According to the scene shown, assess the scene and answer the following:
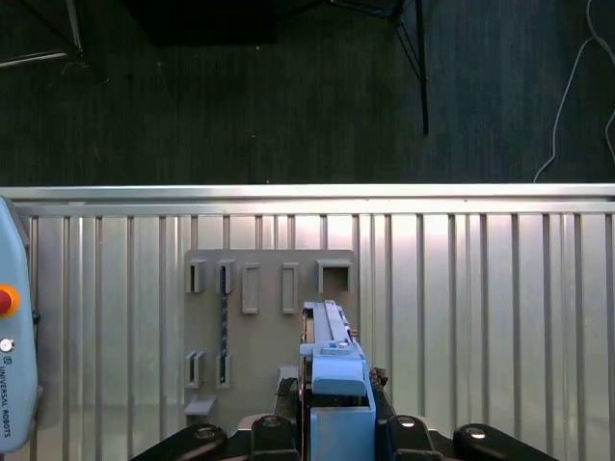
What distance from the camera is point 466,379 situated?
1.529 feet

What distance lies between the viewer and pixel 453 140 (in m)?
1.30

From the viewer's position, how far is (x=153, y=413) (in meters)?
0.46

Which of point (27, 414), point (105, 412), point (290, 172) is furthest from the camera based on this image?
point (290, 172)

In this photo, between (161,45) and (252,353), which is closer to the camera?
(252,353)

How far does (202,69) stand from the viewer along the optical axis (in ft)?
4.28

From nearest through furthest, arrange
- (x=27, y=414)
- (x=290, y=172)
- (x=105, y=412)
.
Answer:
(x=27, y=414), (x=105, y=412), (x=290, y=172)

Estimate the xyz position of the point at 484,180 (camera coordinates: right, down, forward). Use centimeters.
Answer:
(60.2, -16.9, 129.2)

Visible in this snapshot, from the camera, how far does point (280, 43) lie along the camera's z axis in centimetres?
130.6

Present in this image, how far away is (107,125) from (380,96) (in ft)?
3.08

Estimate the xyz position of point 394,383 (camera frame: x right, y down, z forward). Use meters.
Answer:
(0.107, 0.188, 0.465)

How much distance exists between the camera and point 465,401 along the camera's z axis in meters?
0.47

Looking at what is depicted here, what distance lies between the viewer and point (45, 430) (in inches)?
18.09

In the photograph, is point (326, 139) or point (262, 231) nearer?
point (262, 231)

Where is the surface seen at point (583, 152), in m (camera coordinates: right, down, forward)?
(0.950, -0.267, 1.299)

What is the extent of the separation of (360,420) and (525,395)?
1.485 ft

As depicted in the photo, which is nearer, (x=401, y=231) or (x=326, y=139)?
(x=401, y=231)

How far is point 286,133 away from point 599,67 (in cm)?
111.0

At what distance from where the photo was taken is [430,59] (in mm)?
1310

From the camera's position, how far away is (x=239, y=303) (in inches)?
17.98

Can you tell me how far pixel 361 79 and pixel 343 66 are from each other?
78mm

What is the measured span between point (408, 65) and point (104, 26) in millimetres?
1053

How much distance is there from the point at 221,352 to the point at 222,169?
94.0 cm
